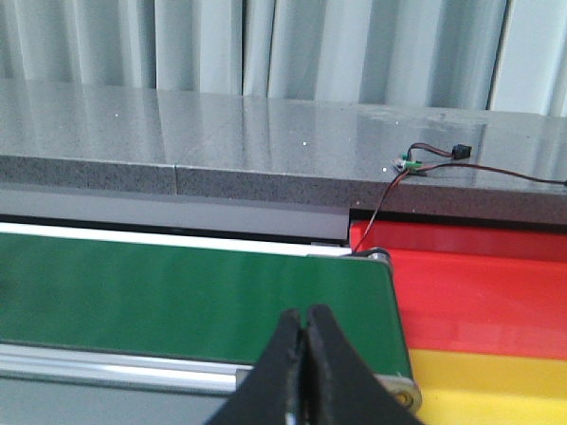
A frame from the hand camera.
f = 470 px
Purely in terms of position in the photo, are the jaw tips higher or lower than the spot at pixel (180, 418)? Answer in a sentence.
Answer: The jaw tips are higher in the photo.
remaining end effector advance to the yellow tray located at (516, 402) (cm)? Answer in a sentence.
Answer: The forward offset of the yellow tray located at (516, 402) from the gripper's fingertips along the gripper's axis is 19.7 cm.
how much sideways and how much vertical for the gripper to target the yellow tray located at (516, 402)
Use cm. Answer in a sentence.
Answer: Centering the claw on the yellow tray located at (516, 402) means moving it 16.4 cm right and 19.4 cm down.
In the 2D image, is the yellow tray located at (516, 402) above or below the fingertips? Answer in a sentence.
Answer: The yellow tray located at (516, 402) appears below the fingertips in the 2D image.
